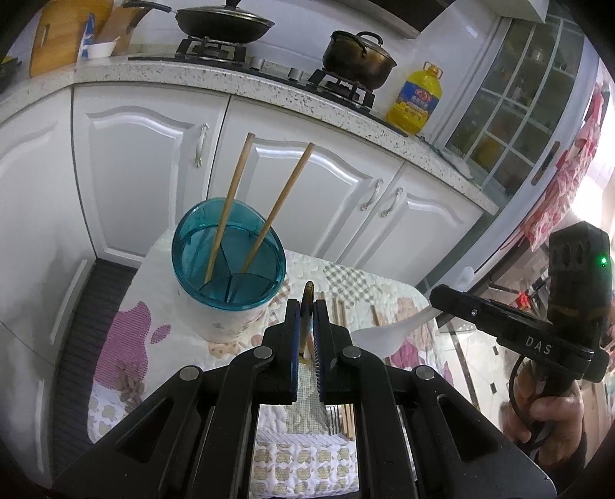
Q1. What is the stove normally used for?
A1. It is used for cooking and heating food.

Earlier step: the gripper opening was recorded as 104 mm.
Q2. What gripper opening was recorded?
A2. The recorded gripper opening was 104 mm.

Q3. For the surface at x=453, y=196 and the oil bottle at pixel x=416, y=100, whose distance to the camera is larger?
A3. oil bottle at pixel x=416, y=100

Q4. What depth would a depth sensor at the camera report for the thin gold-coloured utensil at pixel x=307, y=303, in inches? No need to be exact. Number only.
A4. 5

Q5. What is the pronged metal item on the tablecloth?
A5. A fork.

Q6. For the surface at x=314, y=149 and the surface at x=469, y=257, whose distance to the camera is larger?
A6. surface at x=469, y=257

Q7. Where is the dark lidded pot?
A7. The dark lidded pot is on the stove, near the yellow bottle.

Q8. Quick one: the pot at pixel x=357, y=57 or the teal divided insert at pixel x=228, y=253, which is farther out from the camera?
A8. pot

